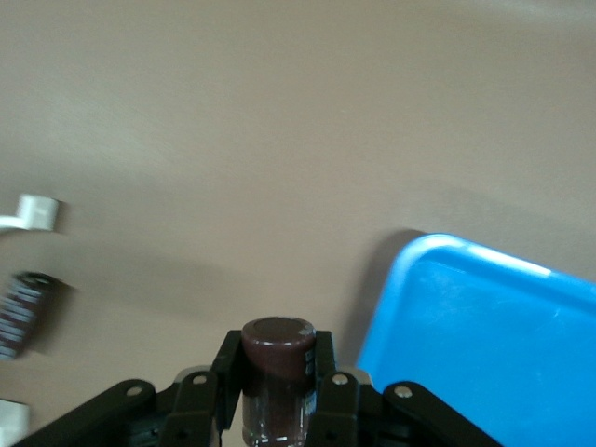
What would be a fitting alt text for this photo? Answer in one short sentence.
A black gripper holds a brown-topped cylinder beside a blue tray on a beige surface.
How much farther from the viewer is the spot at column 436, row 187 than the spot at column 404, row 398? Use millimetres. Roughly is fine.
196 mm.
The dark brown capacitor at column 277, row 377 and the spot at column 437, row 236: which of them is farther from the lens?
The spot at column 437, row 236.
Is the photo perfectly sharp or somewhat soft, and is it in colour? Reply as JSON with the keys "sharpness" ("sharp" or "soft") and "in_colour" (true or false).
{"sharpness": "soft", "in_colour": true}
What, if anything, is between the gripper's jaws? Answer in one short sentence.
A small cylinder with a dark brown top is between the jaws.
